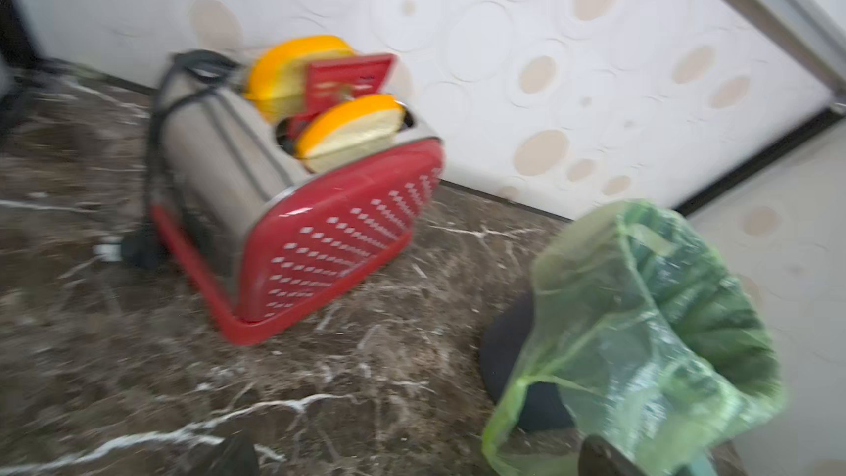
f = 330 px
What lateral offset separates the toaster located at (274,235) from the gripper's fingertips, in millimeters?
My estimate is 100 millimeters to the left.

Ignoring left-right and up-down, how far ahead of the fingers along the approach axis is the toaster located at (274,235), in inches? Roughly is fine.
6 inches from the fingertips.

